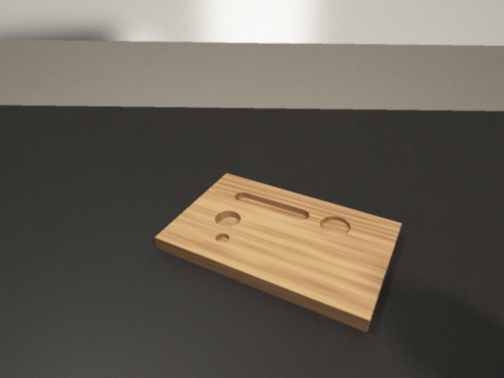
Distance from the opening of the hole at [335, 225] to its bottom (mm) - 4 mm
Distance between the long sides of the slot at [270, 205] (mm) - 17 mm
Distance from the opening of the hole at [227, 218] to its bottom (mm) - 7 mm
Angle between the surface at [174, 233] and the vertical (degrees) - 90 deg
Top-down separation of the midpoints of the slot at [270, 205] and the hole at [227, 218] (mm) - 46 mm
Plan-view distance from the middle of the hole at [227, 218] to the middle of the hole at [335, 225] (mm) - 98 mm
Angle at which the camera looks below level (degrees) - 33 deg
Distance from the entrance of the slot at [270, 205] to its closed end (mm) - 6 mm
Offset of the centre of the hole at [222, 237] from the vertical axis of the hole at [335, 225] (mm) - 103 mm
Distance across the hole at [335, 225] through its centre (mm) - 28 mm
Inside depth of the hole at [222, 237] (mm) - 5 mm
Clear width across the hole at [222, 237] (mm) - 12 mm
